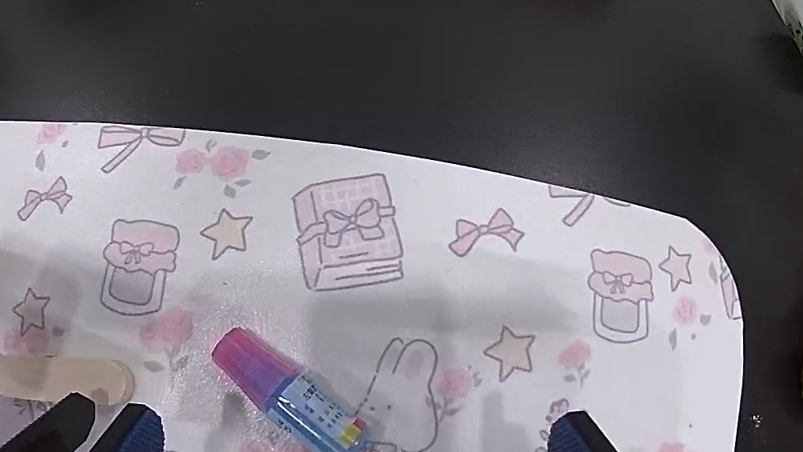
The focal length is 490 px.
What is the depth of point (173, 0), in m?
0.205
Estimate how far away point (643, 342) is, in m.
0.172
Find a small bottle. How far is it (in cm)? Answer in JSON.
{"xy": [275, 383], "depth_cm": 15.0}
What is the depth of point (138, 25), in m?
0.202
